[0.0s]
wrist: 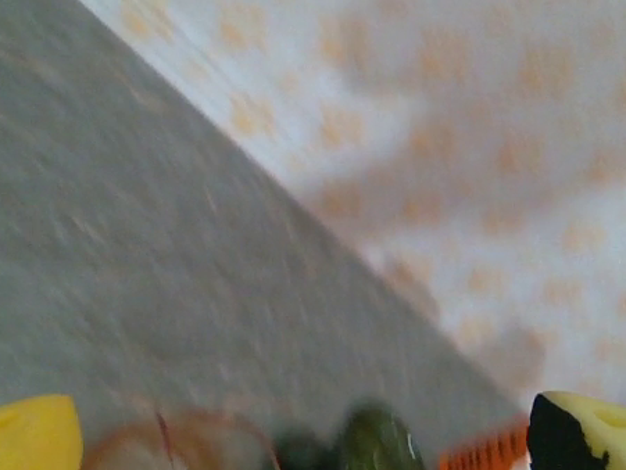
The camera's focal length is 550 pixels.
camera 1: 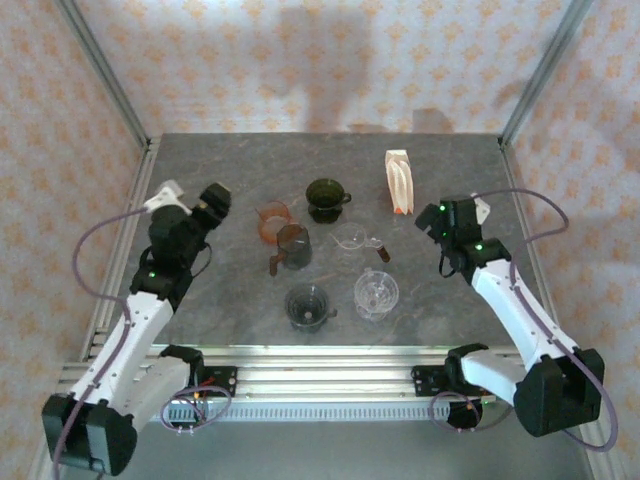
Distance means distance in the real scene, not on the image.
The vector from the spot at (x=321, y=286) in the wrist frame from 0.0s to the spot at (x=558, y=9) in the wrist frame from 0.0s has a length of 34.4 centimeters.
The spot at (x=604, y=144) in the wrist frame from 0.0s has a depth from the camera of 55.1 centimeters.
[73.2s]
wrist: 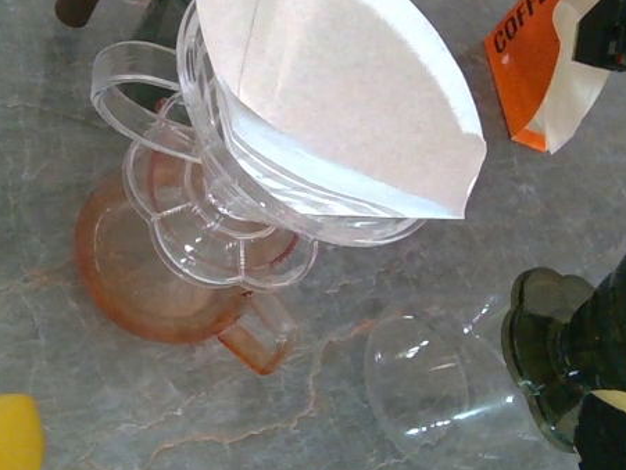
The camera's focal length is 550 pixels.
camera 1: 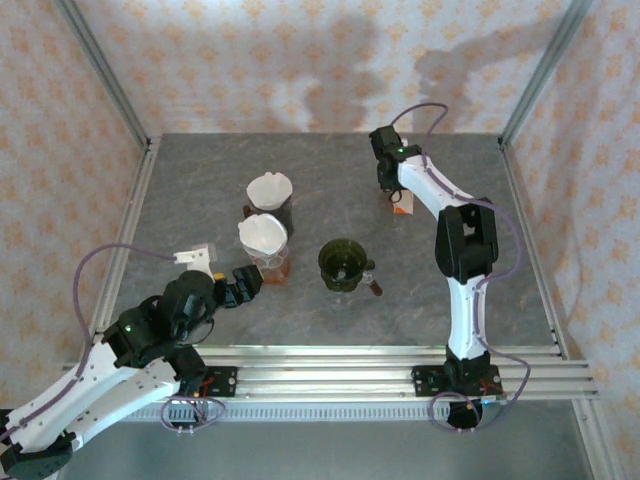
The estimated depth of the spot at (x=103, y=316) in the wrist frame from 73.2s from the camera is 27.7 centimeters.
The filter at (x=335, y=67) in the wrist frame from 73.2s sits 17.1 centimeters from the camera.
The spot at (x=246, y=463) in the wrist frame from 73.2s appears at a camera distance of 29.0 centimeters.
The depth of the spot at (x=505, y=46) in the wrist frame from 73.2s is 55.9 centimeters.
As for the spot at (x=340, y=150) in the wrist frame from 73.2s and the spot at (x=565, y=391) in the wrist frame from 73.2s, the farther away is the spot at (x=565, y=391) in the wrist frame from 73.2s.
